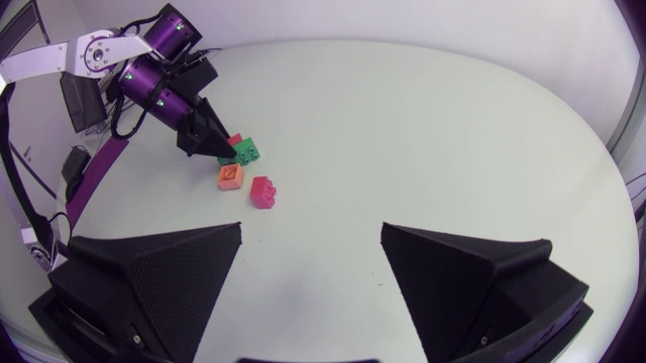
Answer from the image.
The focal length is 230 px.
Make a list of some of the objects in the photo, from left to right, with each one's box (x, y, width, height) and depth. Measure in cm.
pink toy brick: [217, 163, 27, 27]; 32.2 cm
green toy brick: [218, 138, 42, 27]; 33.8 cm
pink toy brick: [250, 176, 27, 33]; 28.2 cm

